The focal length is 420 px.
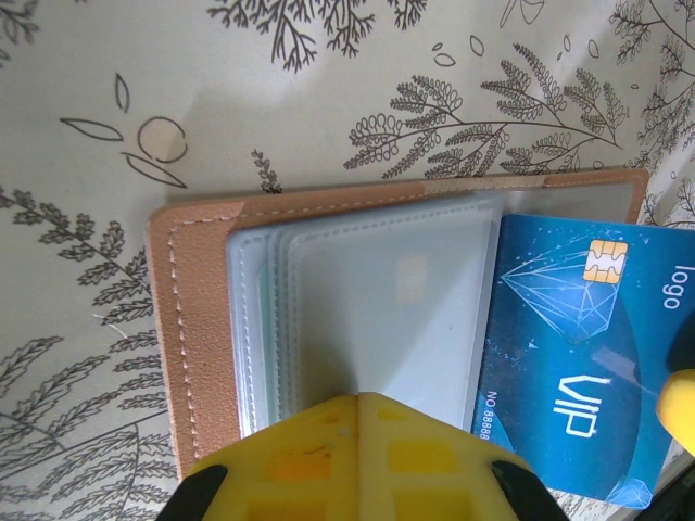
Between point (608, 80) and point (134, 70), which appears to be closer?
point (134, 70)

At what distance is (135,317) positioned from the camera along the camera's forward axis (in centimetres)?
7.4

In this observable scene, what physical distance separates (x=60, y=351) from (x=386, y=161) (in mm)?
71

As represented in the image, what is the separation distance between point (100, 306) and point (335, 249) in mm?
41

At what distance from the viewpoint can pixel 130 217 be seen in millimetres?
69

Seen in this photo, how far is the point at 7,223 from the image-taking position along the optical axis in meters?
0.06

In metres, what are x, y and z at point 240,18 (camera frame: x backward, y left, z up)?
(-0.068, 0.018, 0.040)

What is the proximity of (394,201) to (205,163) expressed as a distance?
0.04 metres

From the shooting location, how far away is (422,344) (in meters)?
0.10

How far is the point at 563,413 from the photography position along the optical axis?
0.379 feet

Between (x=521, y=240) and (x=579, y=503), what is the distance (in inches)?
8.36

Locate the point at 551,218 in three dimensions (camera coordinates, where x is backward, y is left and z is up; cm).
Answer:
(-10.7, -5.1, 1.1)

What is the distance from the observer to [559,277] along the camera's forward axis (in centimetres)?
10.9

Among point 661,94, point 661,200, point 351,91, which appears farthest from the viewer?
point 661,200

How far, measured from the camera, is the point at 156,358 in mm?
78

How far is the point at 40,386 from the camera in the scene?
6.9 centimetres

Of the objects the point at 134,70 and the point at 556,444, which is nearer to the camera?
the point at 134,70
